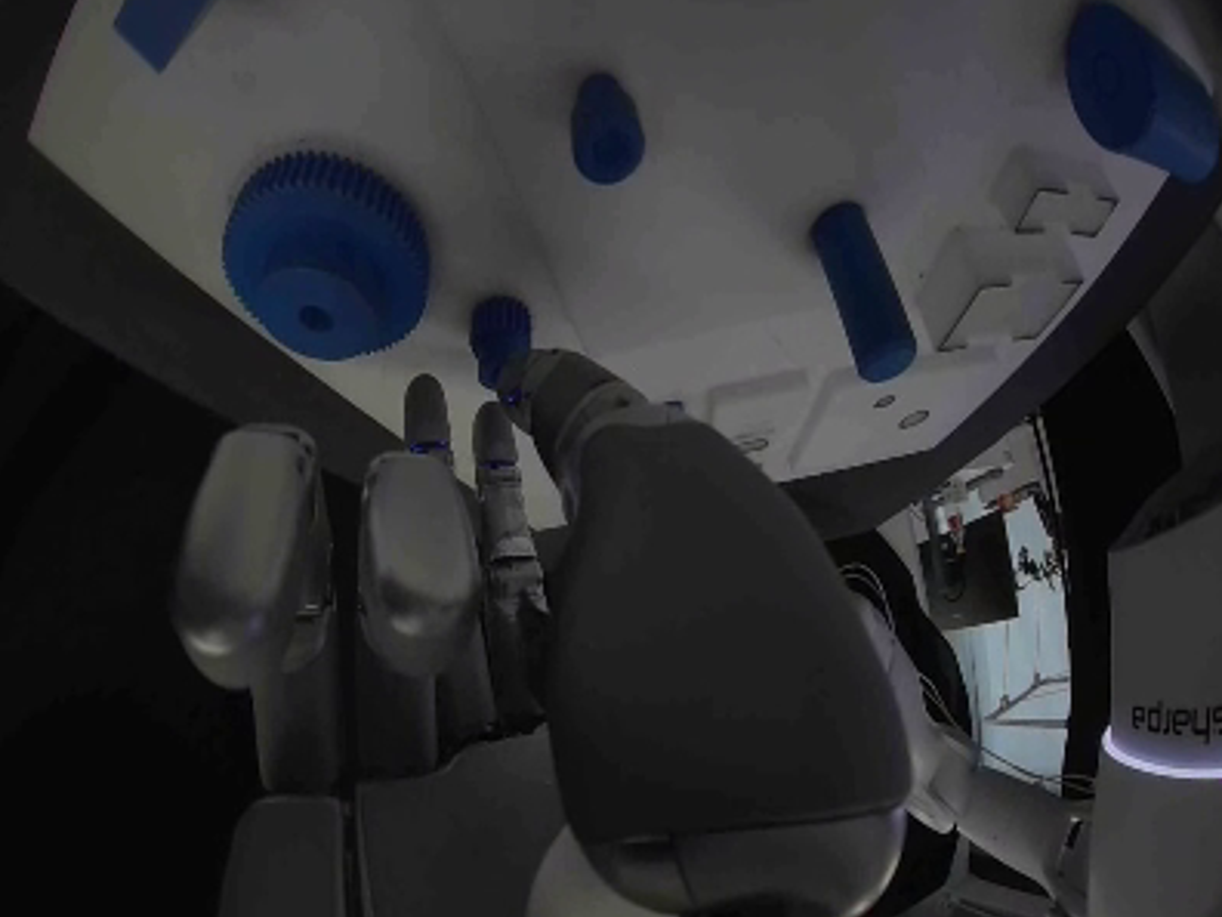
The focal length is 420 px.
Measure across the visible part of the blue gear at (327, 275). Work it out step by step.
Actual size ≈ 5.1 cm
Opposite edges: (327, 152), (327, 359)
Apparent size = 359 - 152 = 207 px
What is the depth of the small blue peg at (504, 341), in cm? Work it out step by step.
Actual size ≈ 1.9 cm
Opposite edges: (470, 341), (529, 341)
Apparent size = 529 - 470 = 59 px
Depth = focal length × actual size / apparent size = 420 × 1.9 / 59 = 13.5 cm
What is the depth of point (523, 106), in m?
0.068
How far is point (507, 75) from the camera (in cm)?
6.2
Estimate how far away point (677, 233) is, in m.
0.097
